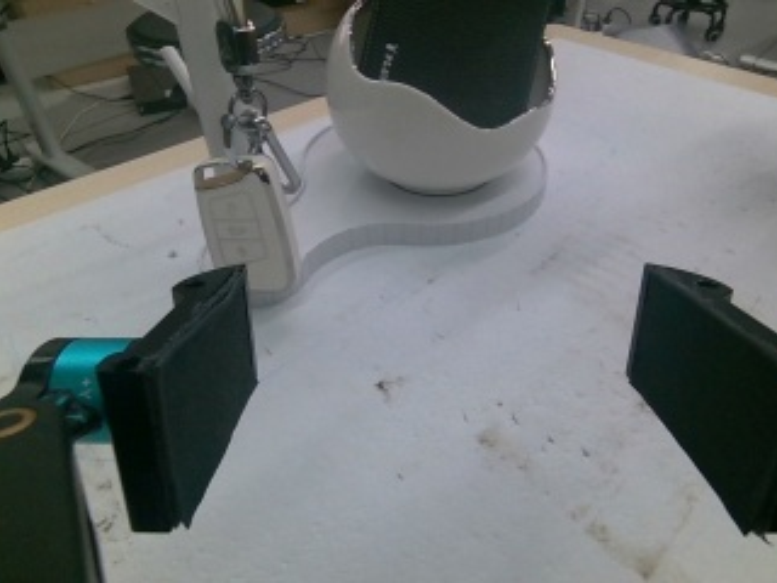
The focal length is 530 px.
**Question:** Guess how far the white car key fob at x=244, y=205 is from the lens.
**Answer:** 24.1 centimeters

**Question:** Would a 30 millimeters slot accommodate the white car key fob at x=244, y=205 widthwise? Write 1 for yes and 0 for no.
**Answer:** 0

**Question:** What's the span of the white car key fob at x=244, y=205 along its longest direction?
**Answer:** 6.1 centimeters

